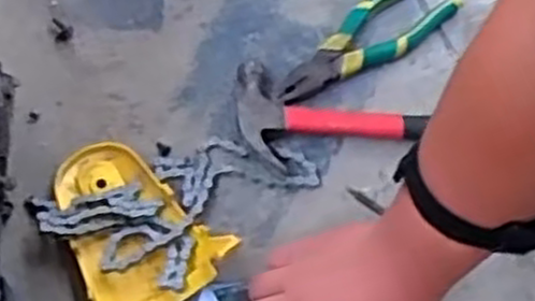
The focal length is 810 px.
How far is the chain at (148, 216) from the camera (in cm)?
65.6
